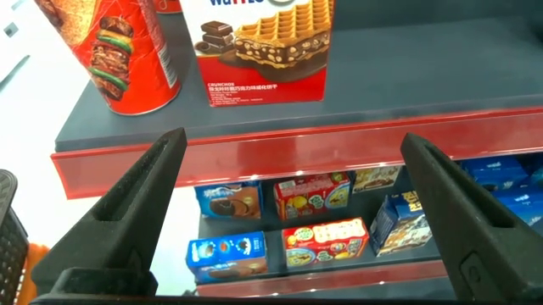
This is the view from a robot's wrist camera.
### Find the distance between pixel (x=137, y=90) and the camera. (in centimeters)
21.2 centimeters

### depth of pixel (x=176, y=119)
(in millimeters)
219 millimeters

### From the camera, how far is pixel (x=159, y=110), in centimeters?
22.9 centimeters

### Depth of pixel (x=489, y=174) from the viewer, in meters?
0.471 meters

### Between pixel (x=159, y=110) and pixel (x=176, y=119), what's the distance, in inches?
0.8 inches

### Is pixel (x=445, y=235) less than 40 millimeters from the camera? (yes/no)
No

